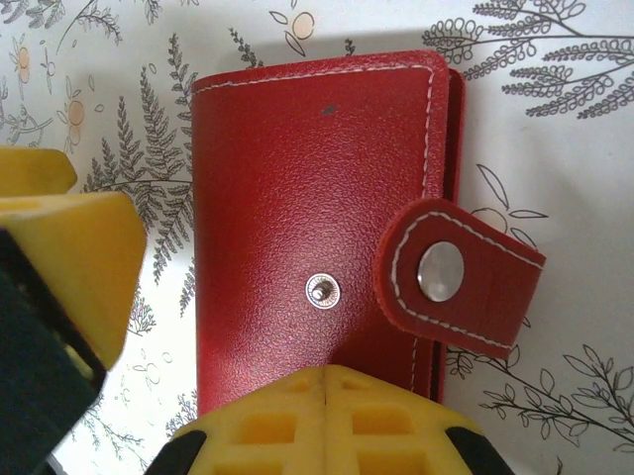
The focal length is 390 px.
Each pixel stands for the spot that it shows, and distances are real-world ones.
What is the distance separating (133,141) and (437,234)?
0.446 feet

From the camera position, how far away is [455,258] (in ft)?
0.211

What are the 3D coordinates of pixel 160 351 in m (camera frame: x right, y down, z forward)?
(-0.065, 0.047, 0.157)

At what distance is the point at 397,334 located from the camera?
85 mm

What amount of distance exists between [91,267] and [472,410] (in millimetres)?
90

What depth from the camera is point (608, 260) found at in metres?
0.076

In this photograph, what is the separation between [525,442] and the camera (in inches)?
3.41

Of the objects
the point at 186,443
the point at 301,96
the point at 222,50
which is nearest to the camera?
the point at 186,443

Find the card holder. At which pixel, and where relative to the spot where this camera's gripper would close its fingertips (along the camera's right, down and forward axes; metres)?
(307, 198), offset (-0.004, -0.044, -0.004)

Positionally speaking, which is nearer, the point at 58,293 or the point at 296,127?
the point at 58,293

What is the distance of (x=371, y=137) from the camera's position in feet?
0.268

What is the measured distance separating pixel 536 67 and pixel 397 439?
0.077 m

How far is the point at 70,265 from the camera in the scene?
69 mm

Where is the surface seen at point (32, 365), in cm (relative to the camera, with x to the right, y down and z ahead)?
(-4.8, 2.1, 6.4)

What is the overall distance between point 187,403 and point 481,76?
14.9cm

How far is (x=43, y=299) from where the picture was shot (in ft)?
0.210

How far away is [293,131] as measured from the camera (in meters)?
0.089

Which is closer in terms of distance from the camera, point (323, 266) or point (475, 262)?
point (475, 262)
